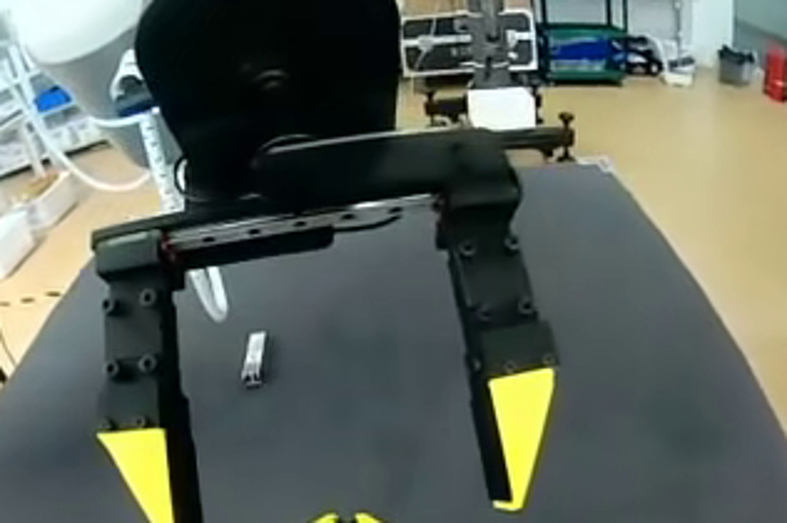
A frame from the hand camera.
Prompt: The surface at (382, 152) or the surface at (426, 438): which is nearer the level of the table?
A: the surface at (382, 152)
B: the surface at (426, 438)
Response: B

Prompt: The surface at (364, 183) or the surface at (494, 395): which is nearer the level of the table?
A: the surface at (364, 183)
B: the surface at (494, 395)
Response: B

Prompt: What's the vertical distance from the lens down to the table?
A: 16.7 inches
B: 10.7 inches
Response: B

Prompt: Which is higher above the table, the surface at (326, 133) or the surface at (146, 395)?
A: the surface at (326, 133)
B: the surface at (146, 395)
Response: A

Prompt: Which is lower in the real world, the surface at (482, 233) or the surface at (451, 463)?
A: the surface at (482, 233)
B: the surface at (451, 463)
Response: B

